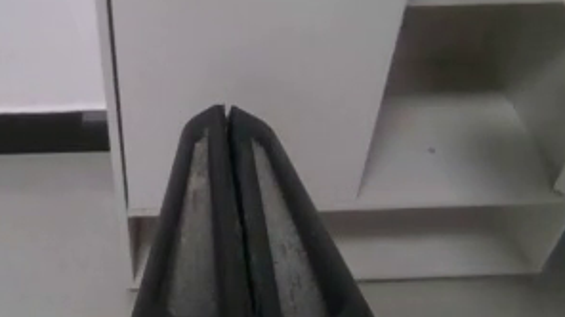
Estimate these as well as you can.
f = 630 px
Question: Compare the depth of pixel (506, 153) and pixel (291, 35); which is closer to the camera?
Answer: pixel (291, 35)

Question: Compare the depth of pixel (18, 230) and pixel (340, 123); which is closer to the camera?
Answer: pixel (340, 123)

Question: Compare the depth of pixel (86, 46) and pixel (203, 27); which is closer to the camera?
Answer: pixel (203, 27)

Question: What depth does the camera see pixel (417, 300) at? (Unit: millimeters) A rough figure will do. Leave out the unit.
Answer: 715

